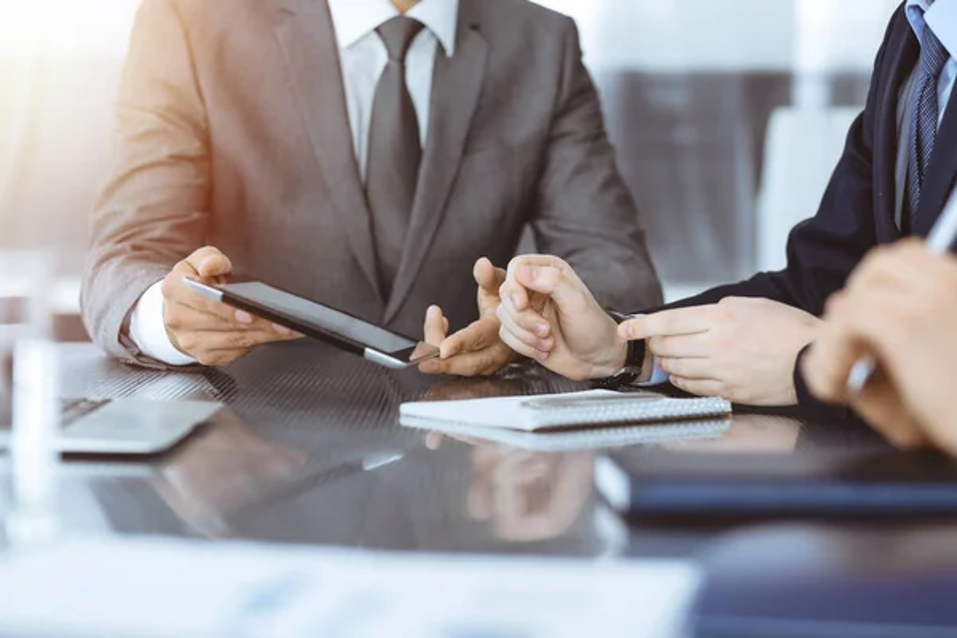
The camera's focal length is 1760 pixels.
Q1. Let me know the depth of the white notepad page. Give it in feet.
A1. 4.0

Q2. Looking at this photo, what's the depth of the wristwatch (feet)?
A2. 4.9

Q3. Estimate the camera's range to the blue striped tie. Give it in feet.
A3. 5.0

Q4. What depth would a depth sensor at the camera report for the white shirt cuff at column 153, row 329 (feet)?
A4. 5.2

Q5. In the actual world, the blue striped tie at column 924, row 115 is how far from the white shirt cuff at column 153, row 329 (feet)?
A5. 2.3

Q6. Is it point column 466, row 75 or the tablet computer that's closer to the camera?
A6. tablet computer

Q7. Point column 144, row 321 or point column 496, row 27: which one is farther away from the camera?
A7. point column 496, row 27

Q8. how far away is point column 405, row 209 from the camera in this shot
Give it in feet.
A8. 6.5

